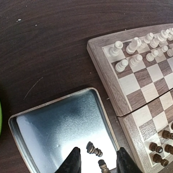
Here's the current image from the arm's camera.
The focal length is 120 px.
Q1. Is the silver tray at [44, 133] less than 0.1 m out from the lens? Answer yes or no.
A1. No

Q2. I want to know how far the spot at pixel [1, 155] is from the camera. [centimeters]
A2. Approximately 18.0 cm

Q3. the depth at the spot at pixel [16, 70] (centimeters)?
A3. Approximately 21.2 cm

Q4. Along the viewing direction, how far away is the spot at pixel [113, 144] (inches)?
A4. Approximately 7.8 in

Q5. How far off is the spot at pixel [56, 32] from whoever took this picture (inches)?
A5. Approximately 9.1 in

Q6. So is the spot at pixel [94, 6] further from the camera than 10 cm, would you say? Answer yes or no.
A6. Yes

